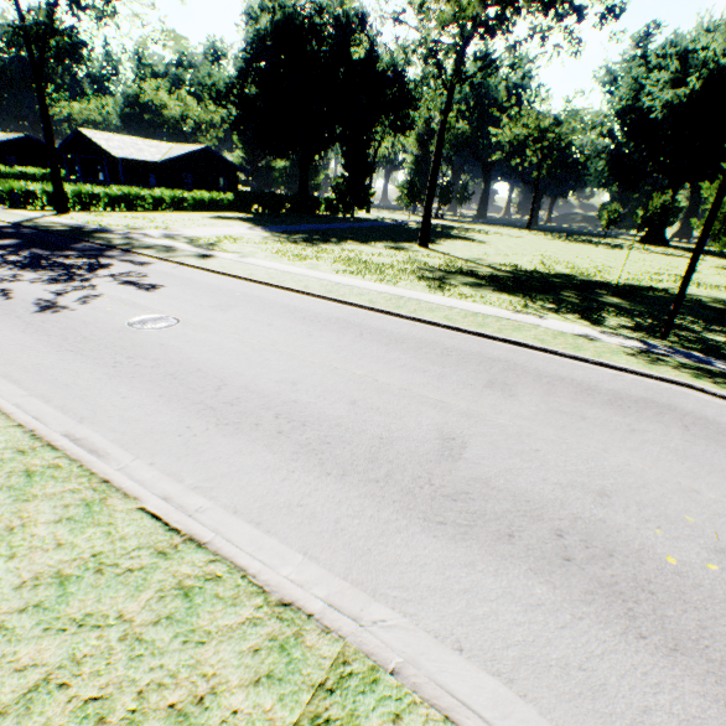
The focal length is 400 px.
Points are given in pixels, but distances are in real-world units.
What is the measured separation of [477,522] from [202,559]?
2.95 metres

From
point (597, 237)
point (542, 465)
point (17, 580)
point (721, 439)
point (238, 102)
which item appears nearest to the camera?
point (17, 580)

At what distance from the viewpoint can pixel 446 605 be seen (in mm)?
3616

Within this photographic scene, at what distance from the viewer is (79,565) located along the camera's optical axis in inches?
142

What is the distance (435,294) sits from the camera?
48.9ft

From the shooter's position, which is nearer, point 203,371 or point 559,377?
point 203,371

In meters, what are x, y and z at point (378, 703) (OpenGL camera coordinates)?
(0.11, -2.40, -2.80)

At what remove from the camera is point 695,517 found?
4883mm

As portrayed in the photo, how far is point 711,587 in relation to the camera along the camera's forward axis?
13.0ft

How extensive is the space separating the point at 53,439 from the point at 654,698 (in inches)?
269

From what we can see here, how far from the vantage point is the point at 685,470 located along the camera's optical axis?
580 cm

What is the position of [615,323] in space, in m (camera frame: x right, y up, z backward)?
(8.70, 1.35, -13.45)

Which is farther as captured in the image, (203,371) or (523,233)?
(523,233)

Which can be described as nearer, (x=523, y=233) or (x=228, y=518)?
(x=228, y=518)

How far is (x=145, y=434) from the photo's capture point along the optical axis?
5682 millimetres

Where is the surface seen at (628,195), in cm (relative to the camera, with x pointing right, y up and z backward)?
(5305, 3347, -7767)

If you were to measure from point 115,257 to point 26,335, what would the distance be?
31.9 feet

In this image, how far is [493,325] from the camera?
11.7 m

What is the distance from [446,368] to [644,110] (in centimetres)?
6588

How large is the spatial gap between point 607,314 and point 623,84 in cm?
6035

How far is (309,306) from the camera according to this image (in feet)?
40.5

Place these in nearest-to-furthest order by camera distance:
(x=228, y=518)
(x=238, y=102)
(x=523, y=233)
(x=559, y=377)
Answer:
(x=228, y=518), (x=559, y=377), (x=238, y=102), (x=523, y=233)

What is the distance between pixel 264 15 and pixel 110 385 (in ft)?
150
